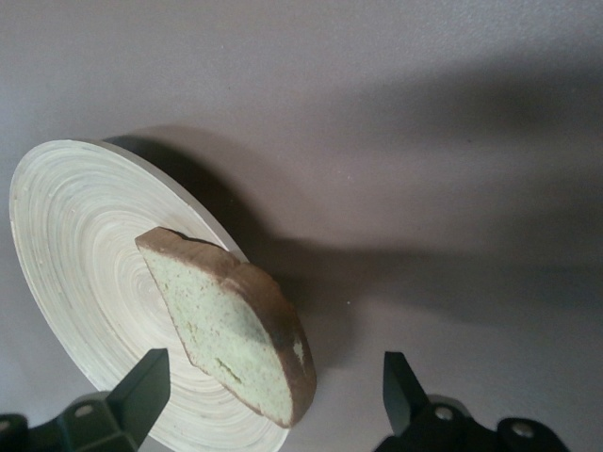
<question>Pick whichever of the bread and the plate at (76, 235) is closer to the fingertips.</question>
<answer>The bread</answer>
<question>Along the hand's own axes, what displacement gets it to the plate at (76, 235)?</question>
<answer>18.9 cm left, 3.4 cm up and 16.4 cm forward</answer>
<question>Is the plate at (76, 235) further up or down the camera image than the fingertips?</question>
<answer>Up</answer>
